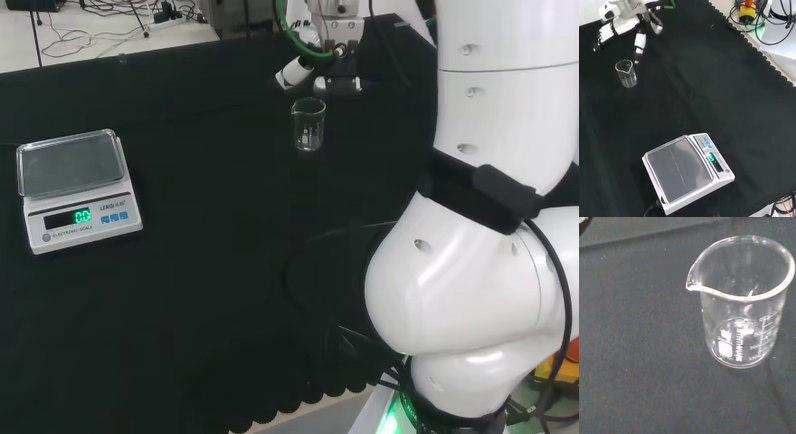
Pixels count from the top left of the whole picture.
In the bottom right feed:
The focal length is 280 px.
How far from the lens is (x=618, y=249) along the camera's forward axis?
0.389 m

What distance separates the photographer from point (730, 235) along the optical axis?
379 millimetres

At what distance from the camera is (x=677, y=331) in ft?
0.962

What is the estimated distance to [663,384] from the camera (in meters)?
0.258

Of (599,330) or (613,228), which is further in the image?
(613,228)

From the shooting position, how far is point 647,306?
0.319 meters

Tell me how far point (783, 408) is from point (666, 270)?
0.212 meters

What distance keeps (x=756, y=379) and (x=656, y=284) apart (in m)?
0.167

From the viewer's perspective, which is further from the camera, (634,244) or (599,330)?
(634,244)

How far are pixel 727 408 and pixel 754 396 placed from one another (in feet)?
0.089

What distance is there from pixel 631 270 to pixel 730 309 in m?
0.201

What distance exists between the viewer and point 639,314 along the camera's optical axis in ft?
1.025

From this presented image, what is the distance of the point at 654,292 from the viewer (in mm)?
331

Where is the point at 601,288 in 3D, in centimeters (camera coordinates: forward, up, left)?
(34.4, 4.6, 10.7)

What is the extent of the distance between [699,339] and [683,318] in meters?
0.033

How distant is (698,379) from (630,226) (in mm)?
274

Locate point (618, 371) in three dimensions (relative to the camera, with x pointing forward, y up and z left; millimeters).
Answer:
(270, -46, 67)

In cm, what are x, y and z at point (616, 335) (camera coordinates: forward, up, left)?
(29.8, -1.1, 7.7)

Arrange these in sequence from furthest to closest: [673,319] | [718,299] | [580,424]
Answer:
[673,319] → [580,424] → [718,299]

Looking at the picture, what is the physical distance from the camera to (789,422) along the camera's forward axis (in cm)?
22.8

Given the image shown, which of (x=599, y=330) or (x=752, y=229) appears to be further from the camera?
(x=752, y=229)

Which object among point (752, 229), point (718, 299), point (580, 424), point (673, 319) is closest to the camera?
point (718, 299)

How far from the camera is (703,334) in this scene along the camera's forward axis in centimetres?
28.8
